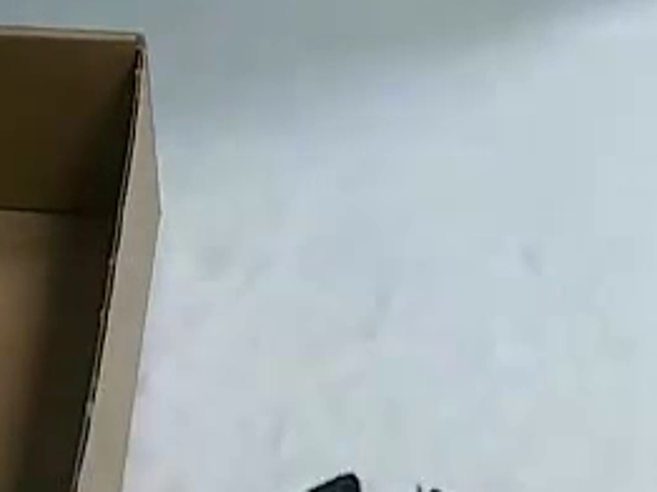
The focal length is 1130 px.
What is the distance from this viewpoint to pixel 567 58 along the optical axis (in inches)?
14.56

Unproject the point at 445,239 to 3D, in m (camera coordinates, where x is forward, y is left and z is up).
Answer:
(0.301, -0.031, 0.002)

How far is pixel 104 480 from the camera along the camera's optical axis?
21.4 centimetres

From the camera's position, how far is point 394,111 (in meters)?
0.34

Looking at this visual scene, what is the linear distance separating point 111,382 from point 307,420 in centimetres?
5.0

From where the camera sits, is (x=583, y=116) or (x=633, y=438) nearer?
(x=633, y=438)

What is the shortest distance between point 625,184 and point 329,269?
0.311ft

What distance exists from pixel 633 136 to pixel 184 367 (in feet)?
0.52

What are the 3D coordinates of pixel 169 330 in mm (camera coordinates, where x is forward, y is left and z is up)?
(272, 38, -20)

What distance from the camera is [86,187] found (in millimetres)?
290

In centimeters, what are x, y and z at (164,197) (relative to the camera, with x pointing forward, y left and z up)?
(30.9, 4.3, 1.3)

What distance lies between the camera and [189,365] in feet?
0.87

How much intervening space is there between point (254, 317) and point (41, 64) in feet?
0.24

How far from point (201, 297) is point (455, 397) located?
6.8 centimetres

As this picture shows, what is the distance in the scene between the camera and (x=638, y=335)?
0.28m

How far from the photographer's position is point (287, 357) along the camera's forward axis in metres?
0.27

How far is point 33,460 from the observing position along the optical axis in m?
0.24

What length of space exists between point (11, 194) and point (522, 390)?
0.14 metres

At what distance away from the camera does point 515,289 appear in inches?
11.33
